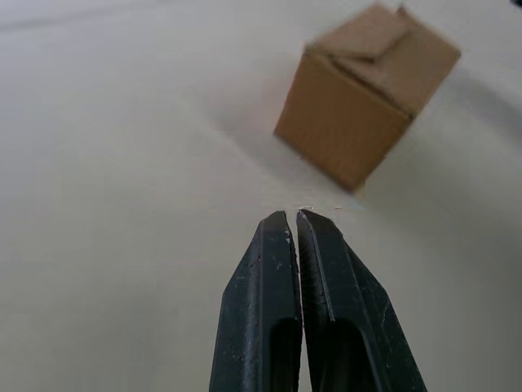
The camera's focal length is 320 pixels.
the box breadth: 6.8 cm.
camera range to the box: 16.5 cm.
